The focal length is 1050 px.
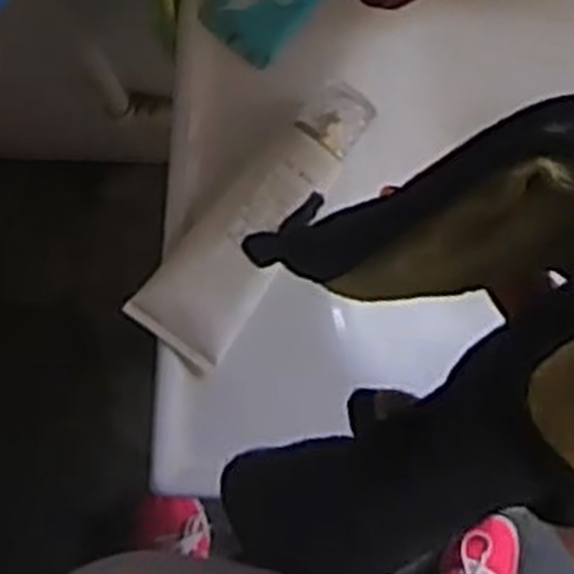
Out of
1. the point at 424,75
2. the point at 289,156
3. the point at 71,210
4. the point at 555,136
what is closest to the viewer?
the point at 555,136

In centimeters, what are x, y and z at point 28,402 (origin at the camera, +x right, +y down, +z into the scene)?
(-34.4, 15.4, 140.2)

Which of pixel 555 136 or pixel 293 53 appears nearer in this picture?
pixel 555 136

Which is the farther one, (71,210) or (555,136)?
(71,210)

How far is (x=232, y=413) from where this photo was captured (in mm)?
587

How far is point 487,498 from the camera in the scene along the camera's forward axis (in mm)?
315

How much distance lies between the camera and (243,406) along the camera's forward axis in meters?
0.589

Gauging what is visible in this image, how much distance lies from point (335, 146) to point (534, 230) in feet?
0.920

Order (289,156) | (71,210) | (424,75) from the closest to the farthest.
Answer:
(289,156), (424,75), (71,210)

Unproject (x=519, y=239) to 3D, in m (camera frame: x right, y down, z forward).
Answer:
(0.064, -0.013, 0.294)

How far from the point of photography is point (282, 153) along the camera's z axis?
22.27 inches

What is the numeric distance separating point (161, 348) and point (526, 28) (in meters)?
0.284

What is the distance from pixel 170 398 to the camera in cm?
58.1

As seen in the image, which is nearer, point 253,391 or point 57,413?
point 253,391

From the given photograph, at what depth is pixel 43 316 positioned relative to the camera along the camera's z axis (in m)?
1.405

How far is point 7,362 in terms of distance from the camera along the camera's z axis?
1388 mm

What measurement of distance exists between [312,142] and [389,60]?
0.088 meters

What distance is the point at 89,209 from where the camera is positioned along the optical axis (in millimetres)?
1407

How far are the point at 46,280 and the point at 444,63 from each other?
2.927ft

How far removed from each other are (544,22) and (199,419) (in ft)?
1.007

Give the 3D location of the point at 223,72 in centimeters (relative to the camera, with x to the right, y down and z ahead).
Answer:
(-3.7, -12.3, 60.2)

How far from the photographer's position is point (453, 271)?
303 mm

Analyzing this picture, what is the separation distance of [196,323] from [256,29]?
17.1 cm
